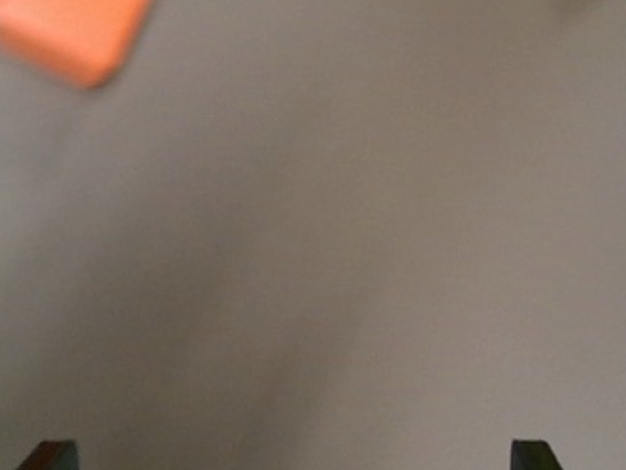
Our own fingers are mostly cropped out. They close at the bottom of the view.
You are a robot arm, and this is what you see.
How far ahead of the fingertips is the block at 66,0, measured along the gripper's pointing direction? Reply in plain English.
The axial distance from the jaws to the block at 66,0 is 5.1 inches.
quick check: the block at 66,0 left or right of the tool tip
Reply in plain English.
To bring the tool in line with the block at 66,0, nudge it left.
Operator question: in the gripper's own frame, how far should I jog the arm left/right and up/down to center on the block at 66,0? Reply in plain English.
The in-plane displacement from the gripper axis to the block at 66,0 amounts to 3.8 inches to the left and 4.7 inches up.
